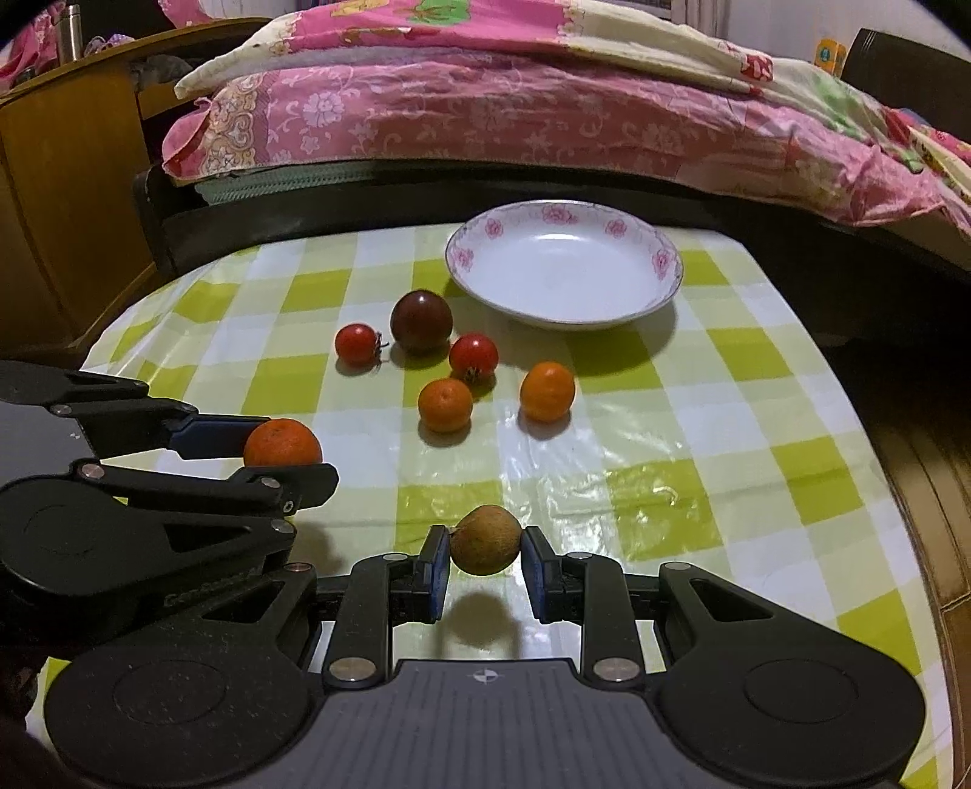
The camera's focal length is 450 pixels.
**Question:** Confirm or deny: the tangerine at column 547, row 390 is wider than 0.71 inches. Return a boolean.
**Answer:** True

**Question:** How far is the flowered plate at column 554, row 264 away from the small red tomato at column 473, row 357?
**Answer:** Roughly 5.6 inches

